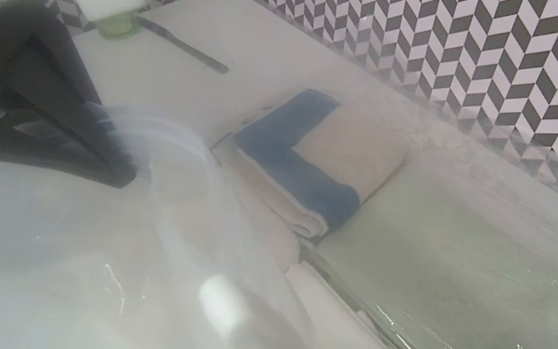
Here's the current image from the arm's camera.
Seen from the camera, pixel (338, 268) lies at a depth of 42.6 cm.
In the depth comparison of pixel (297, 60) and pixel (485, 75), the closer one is pixel (485, 75).
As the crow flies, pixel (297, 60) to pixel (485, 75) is 27.4 cm.
